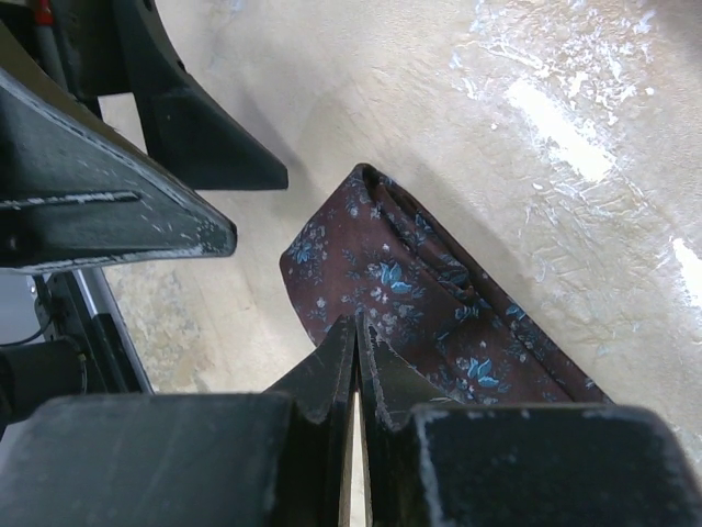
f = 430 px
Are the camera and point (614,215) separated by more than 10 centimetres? yes
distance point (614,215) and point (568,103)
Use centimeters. 5.3 centimetres
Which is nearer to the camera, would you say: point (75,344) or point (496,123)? point (496,123)
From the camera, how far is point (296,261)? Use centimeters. 20.4 centimetres
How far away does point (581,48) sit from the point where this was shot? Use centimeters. 18.4 centimetres
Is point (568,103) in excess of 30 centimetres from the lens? no
